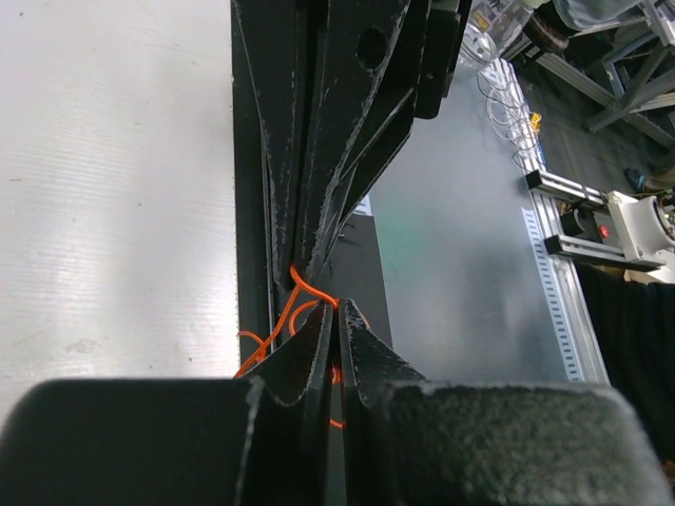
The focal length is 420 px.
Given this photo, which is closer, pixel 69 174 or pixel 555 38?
pixel 69 174

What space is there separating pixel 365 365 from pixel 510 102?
871 mm

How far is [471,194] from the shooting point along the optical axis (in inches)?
24.86

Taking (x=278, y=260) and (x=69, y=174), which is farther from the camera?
(x=69, y=174)

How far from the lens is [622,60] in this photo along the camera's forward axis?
372.0 centimetres

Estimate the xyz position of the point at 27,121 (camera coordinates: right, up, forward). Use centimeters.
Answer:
(-24.0, 10.6, 31.5)

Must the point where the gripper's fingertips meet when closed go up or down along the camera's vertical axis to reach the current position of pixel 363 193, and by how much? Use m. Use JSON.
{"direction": "up", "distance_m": 0.043}

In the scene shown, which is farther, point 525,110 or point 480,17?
point 525,110

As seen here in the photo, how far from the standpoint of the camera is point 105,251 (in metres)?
0.316

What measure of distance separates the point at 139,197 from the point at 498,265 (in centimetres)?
48.5

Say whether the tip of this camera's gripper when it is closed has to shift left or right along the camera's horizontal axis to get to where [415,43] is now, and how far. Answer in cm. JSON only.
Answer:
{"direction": "right", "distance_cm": 2.5}

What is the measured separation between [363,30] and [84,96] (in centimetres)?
33.9

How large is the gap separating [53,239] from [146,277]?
6.8cm

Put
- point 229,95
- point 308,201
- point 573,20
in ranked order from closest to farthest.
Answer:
1. point 308,201
2. point 229,95
3. point 573,20

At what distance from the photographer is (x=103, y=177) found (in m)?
0.334

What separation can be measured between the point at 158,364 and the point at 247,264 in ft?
0.381

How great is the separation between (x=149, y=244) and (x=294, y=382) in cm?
30.2

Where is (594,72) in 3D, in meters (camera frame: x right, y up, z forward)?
(2.177, 1.604, 3.503)

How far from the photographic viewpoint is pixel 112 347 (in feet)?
0.975

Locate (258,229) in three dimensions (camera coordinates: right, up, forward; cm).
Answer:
(-7.9, 2.9, 40.4)

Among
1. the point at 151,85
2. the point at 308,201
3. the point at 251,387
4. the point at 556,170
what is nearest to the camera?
the point at 251,387

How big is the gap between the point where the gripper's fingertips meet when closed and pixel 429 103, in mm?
86

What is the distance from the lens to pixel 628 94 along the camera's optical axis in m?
3.451

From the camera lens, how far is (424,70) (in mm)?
144

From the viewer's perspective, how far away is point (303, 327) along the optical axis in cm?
11.1

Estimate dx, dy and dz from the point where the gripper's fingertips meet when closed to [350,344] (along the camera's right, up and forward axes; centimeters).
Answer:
(0.4, -0.3, -5.0)

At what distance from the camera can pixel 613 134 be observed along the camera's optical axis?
4084 mm
